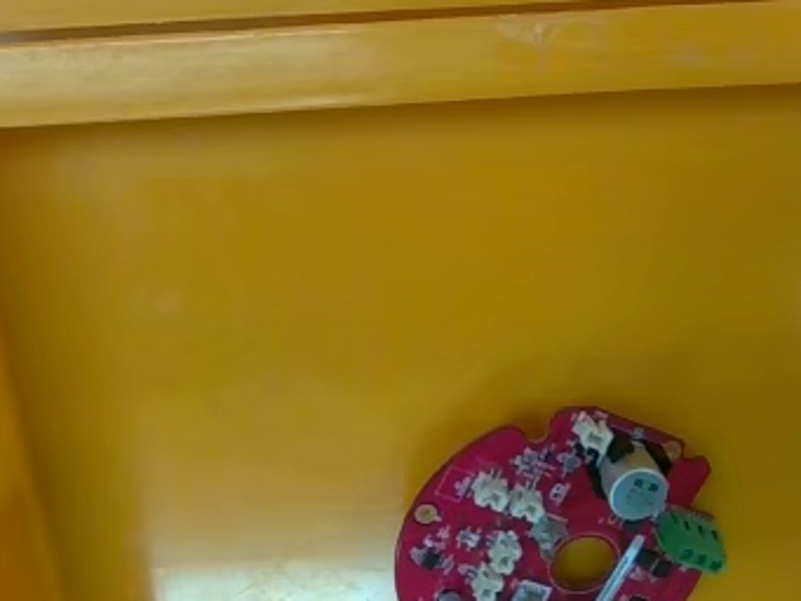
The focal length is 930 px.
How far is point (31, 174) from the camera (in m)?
0.232
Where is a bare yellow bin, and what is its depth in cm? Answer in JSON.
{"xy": [346, 15], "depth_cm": 16.4}
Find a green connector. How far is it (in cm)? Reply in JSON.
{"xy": [682, 536], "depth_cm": 25.8}
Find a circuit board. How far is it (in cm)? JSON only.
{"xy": [487, 545], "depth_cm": 25.3}
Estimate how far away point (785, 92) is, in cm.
23.3
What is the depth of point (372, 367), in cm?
25.1
